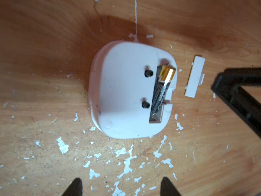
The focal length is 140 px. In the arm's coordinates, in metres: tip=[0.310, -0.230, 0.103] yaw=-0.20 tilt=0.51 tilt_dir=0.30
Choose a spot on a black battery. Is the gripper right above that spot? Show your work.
Black battery: pixel (161, 92)
Going straight down, the gripper lands at: (90, 135)
Gap right in the picture ~ 0.066 m
Gap up in the picture ~ 0.049 m
Picture right, in the arm's axes = (cos(yaw), sin(yaw)) = (cos(-0.20), sin(-0.20)) = (0.980, -0.199)
Picture up, in the arm's axes = (-sin(yaw), cos(yaw)) = (0.199, 0.980)
Move = gap right * picture right + gap up * picture up = 0.066 * (0.980, -0.199) + 0.049 * (0.199, 0.980) = (0.074, 0.035) m
New position = tip + move = (0.310, -0.230) + (0.074, 0.035) = (0.384, -0.195) m
Length of the move = sqrt(0.074**2 + 0.035**2) = 0.082 m
Lined up (within 0.02 m)? 0.082 >= 0.02, so no
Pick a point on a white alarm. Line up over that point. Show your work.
White alarm: pixel (120, 92)
Going straight down, the gripper lands at: (90, 135)
Gap right in the picture ~ 0.021 m
Gap up in the picture ~ 0.051 m
Picture right, in the arm's axes = (cos(yaw), sin(yaw)) = (cos(-0.20), sin(-0.20)) = (0.980, -0.199)
Picture up, in the arm's axes = (-sin(yaw), cos(yaw)) = (0.199, 0.980)
Move = gap right * picture right + gap up * picture up = 0.021 * (0.980, -0.199) + 0.051 * (0.199, 0.980) = (0.031, 0.046) m
New position = tip + move = (0.310, -0.230) + (0.031, 0.046) = (0.341, -0.184) m
Length of the move = sqrt(0.031**2 + 0.046**2) = 0.055 m
Lined up already (within 0.02 m)? 0.055 >= 0.02, so no
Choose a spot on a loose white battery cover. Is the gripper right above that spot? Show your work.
Loose white battery cover: pixel (194, 76)
Going straight down, the gripper lands at: (90, 135)
Gap right in the picture ~ 0.161 m
Gap up in the picture ~ 0.059 m
Picture right, in the arm's axes = (cos(yaw), sin(yaw)) = (cos(-0.20), sin(-0.20)) = (0.980, -0.199)
Picture up, in the arm's axes = (-sin(yaw), cos(yaw)) = (0.199, 0.980)
Move = gap right * picture right + gap up * picture up = 0.161 * (0.980, -0.199) + 0.059 * (0.199, 0.980) = (0.170, 0.026) m
New position = tip + move = (0.310, -0.230) + (0.170, 0.026) = (0.480, -0.204) m
Length of the move = sqrt(0.170**2 + 0.026**2) = 0.172 m
Lined up (within 0.02 m)? 0.172 >= 0.02, so no
